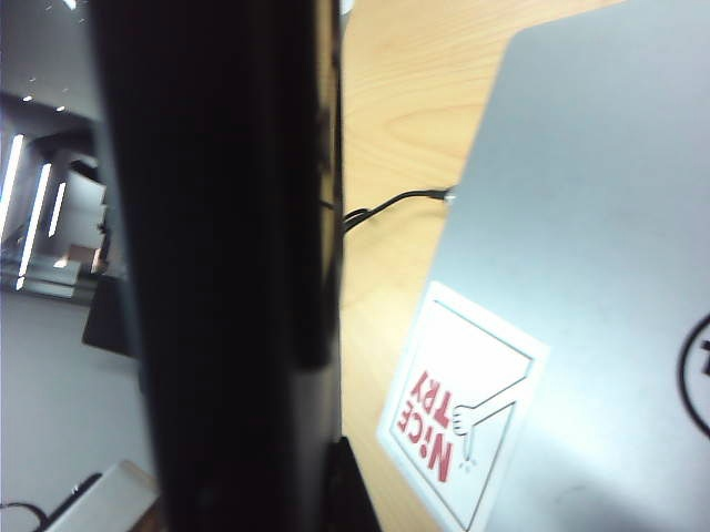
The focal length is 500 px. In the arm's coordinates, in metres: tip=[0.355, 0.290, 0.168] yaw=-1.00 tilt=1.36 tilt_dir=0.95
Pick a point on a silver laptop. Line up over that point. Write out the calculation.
Silver laptop: at (575, 237)
Spot straight below the gripper: (662, 512)
Gap right in the picture ≈ 0.000 m
Gap up in the picture ≈ 0.092 m
Picture right, in the arm's axes = (cos(yaw), sin(yaw)) = (cos(-1.00), sin(-1.00)) = (0.540, -0.841)
Picture up, in the arm's axes = (-sin(yaw), cos(yaw)) = (0.841, 0.540)
Move = gap right * picture right + gap up * picture up = 0.000 * (0.540, -0.841) + 0.092 * (0.841, 0.540) = (0.077, 0.050) m
Target = tip + move = (0.355, 0.290) + (0.077, 0.050) = (0.432, 0.340) m
Distance to move = sqrt(0.077^2 + 0.050^2) = 0.092 m
Lined up before moving (within 0.02 m)? 0.092 >= 0.02, so no
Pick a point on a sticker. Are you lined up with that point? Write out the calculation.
Sticker: at (467, 377)
Spot straight below the gripper: (662, 512)
Gap right in the picture ≈ -0.072 m
Gap up in the picture ≈ 0.062 m
Picture right, in the arm's axes = (cos(yaw), sin(yaw)) = (cos(-1.00), sin(-1.00)) = (0.540, -0.841)
Picture up, in the arm's axes = (-sin(yaw), cos(yaw)) = (0.841, 0.540)
Move = gap right * picture right + gap up * picture up = -0.072 * (0.540, -0.841) + 0.062 * (0.841, 0.540) = (0.013, 0.094) m
Target = tip + move = (0.355, 0.290) + (0.013, 0.094) = (0.368, 0.384) m
Distance to move = sqrt(0.013^2 + 0.094^2) = 0.095 m
Lined up (within 0.02 m)? 0.095 >= 0.02, so no
